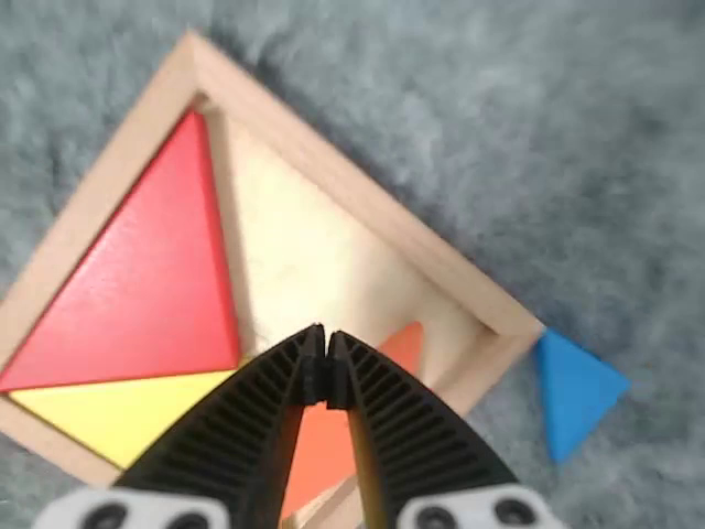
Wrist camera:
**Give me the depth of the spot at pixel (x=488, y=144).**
The depth is 13.6 centimetres.

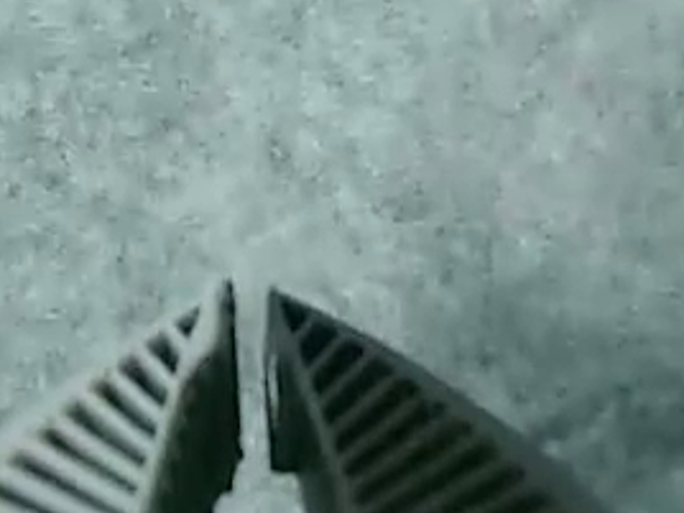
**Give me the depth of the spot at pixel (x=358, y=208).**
The depth is 18.6 centimetres.

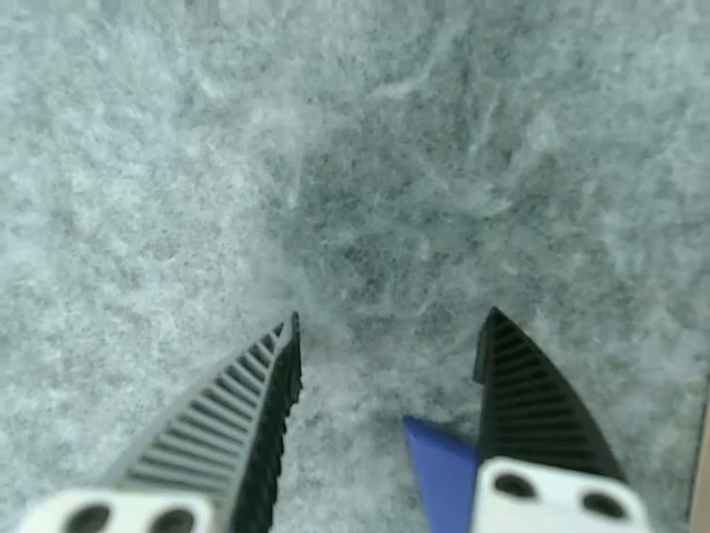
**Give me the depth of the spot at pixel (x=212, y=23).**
The depth is 11.5 centimetres.

